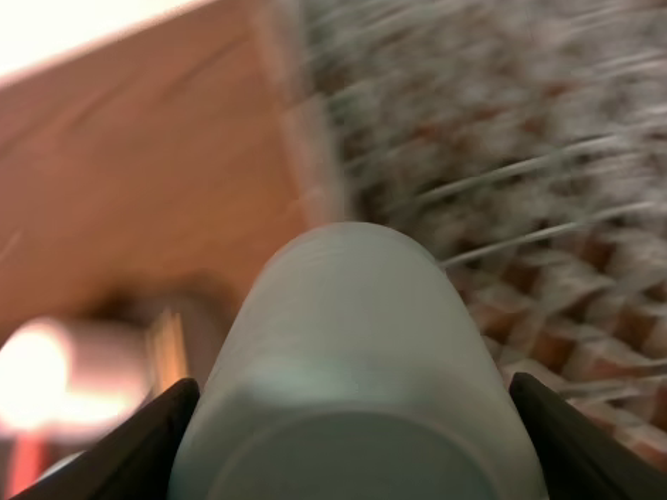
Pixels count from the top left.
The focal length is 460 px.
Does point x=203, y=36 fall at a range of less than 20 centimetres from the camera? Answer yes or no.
no
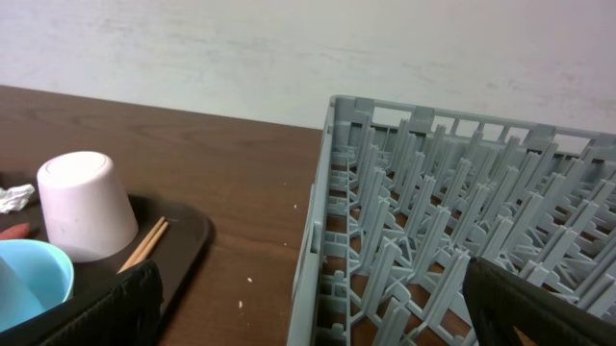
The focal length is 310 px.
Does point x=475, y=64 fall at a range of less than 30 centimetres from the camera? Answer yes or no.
no
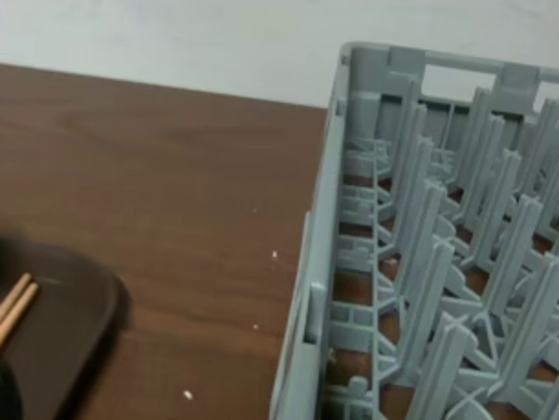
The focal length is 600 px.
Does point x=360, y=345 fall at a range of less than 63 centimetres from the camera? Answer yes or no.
yes
